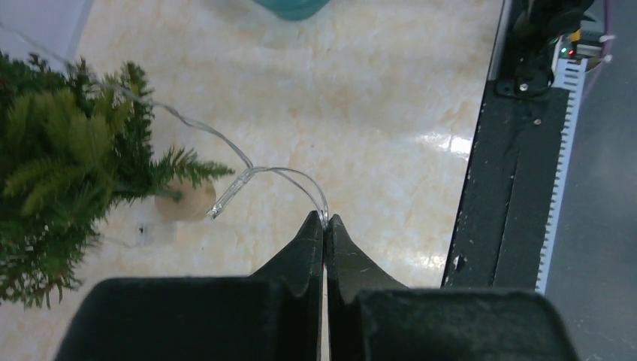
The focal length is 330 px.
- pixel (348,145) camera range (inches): 19.7
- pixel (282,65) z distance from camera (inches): 20.9
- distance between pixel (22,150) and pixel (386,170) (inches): 15.9
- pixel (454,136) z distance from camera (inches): 19.0
